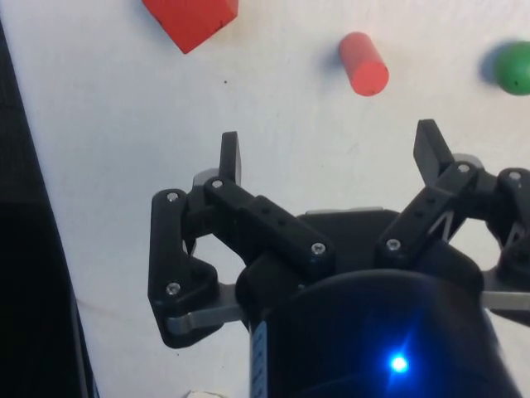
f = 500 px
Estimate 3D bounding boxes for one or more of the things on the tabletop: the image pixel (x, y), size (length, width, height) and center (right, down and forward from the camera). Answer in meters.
1. red cylinder: [367, 72], [0.031, 0.027, 0.061], [0.077, -0.110, 0.402] m

